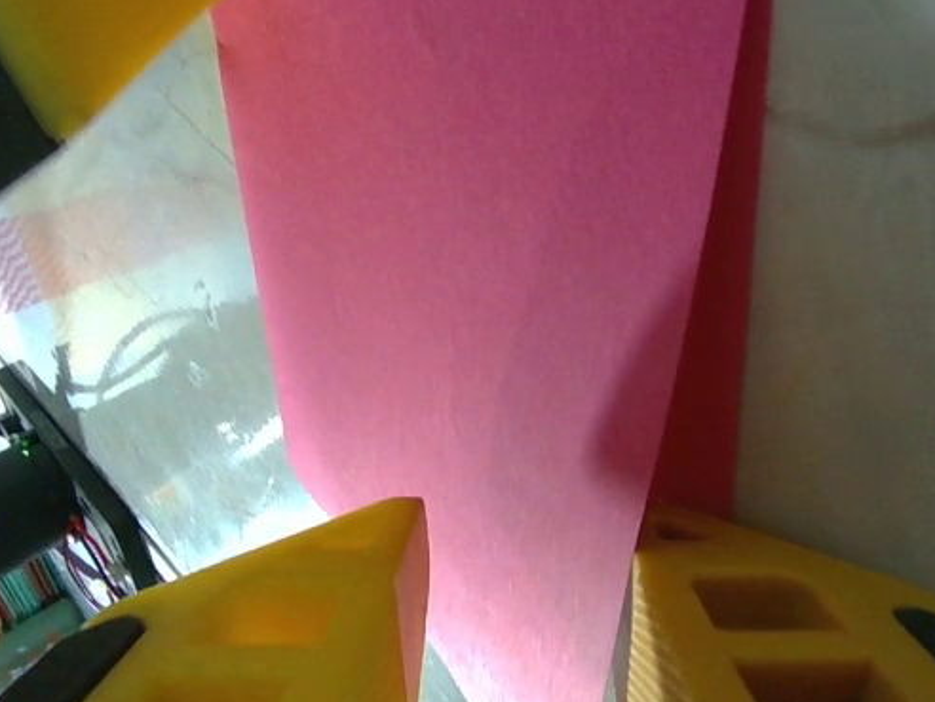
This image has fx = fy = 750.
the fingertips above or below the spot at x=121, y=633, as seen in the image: Above.
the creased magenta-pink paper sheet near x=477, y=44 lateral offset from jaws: 4 mm left.
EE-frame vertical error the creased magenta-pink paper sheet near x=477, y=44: 57 mm up.
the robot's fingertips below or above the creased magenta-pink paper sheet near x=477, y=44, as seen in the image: Below.
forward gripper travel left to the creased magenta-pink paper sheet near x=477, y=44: 18 mm.
